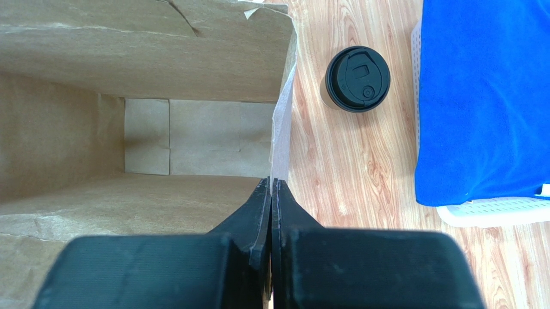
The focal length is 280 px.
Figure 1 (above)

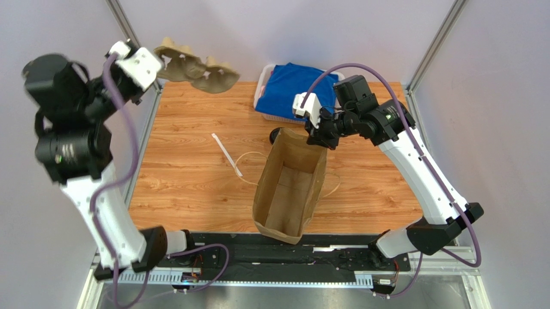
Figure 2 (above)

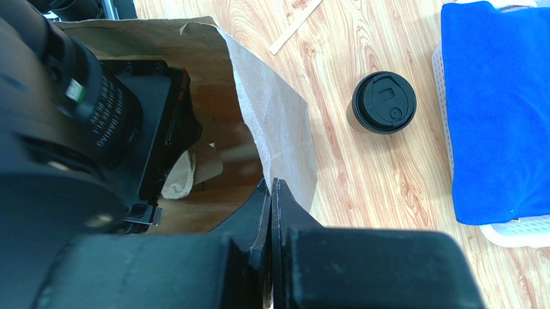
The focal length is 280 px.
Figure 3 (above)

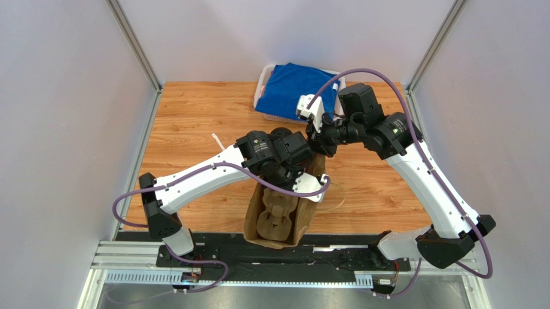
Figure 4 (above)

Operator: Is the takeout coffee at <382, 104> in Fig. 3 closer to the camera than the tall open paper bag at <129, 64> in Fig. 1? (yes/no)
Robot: no
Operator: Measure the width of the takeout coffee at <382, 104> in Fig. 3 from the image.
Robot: 3.4 inches
